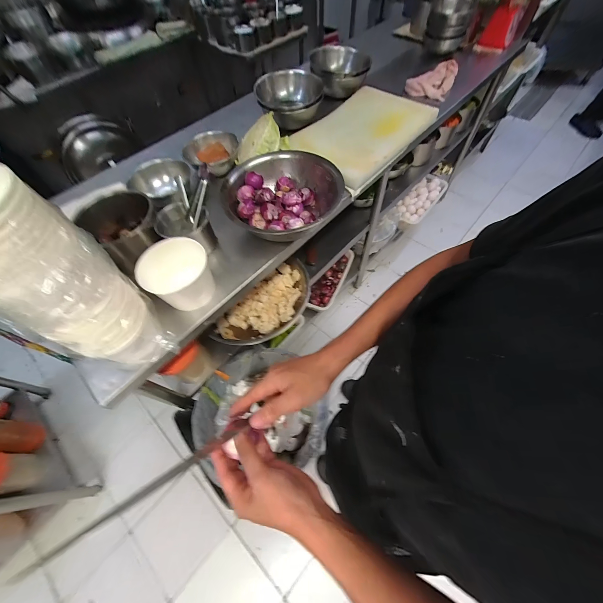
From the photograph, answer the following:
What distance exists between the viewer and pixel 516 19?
1.135 m

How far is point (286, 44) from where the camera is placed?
5.002 ft

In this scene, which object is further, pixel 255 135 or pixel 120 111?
pixel 120 111

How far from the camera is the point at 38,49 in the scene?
1094mm

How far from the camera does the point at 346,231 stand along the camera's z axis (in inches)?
43.36

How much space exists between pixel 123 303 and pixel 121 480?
119.4 centimetres

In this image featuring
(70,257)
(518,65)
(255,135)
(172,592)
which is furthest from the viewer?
(518,65)

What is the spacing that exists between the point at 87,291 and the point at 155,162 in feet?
1.778

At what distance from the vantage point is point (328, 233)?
1.070 meters

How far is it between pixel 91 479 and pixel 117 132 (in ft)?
4.937

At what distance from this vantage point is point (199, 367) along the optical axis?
2.738ft

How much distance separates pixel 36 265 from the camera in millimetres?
299

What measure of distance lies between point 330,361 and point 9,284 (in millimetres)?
378

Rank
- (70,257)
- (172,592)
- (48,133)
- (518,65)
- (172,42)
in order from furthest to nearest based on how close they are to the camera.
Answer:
(518,65), (172,42), (48,133), (172,592), (70,257)

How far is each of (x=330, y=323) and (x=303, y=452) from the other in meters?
0.833

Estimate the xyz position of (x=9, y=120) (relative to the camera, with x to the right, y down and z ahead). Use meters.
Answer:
(-1.180, -0.730, 1.060)

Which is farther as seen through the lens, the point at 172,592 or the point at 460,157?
the point at 460,157

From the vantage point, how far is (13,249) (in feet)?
0.910

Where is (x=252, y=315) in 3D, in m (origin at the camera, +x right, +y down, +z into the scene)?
(-0.162, 0.048, 0.869)

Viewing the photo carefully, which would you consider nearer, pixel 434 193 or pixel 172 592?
pixel 172 592

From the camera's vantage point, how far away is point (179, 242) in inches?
21.34

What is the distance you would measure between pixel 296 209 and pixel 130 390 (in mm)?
547

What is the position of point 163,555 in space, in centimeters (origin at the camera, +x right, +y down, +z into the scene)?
(-53.6, 98.6, 101.6)
